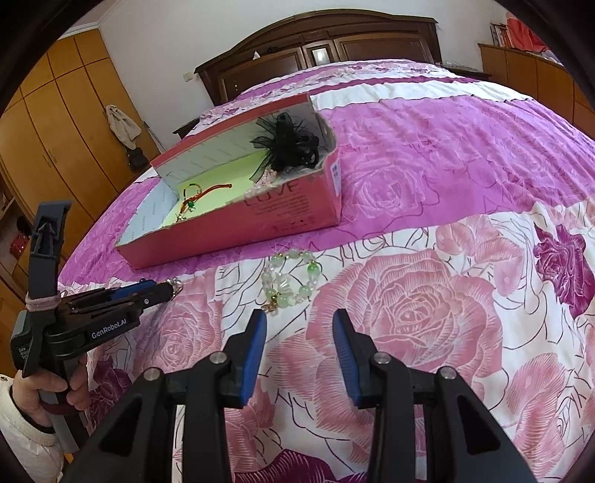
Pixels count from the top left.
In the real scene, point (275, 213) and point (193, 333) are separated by 0.12 meters, point to point.
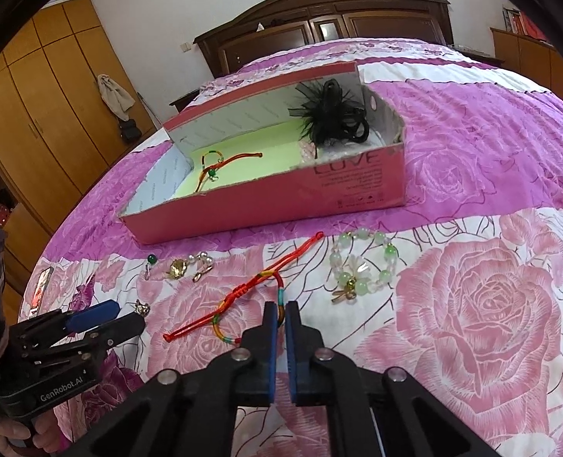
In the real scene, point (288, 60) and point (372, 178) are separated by 1.36 meters, point to point.
